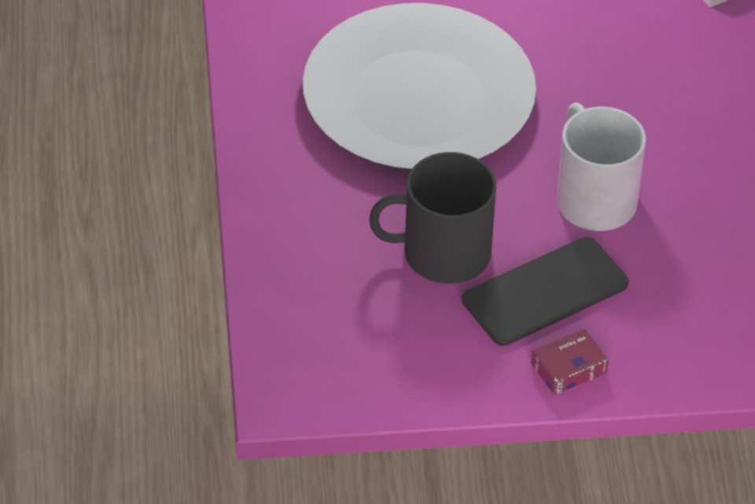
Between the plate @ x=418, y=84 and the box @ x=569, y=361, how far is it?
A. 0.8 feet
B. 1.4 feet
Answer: B. 1.4 feet
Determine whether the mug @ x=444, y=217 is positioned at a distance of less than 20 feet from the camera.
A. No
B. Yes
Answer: B. Yes
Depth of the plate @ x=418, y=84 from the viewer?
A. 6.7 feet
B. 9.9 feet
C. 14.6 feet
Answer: B. 9.9 feet
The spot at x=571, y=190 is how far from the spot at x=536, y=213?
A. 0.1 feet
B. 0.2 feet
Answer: B. 0.2 feet
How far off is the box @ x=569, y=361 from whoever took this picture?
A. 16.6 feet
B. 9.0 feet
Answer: B. 9.0 feet
